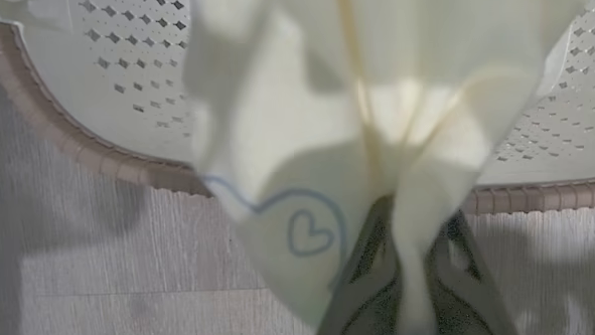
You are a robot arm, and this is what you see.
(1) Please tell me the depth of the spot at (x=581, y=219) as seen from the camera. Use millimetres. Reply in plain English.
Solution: The range from the camera to the spot at (x=581, y=219) is 314 millimetres.
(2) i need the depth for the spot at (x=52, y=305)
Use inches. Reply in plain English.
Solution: The spot at (x=52, y=305) appears at a camera distance of 16.1 inches.
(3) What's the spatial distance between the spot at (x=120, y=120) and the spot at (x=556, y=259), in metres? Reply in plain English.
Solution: The distance separating the spot at (x=120, y=120) and the spot at (x=556, y=259) is roughly 0.285 metres.
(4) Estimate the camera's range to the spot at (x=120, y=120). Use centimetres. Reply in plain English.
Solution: The distance between the lens and the spot at (x=120, y=120) is 24.3 centimetres.
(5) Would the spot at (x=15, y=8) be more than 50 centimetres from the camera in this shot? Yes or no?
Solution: no
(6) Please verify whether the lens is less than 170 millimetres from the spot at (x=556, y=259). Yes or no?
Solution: no
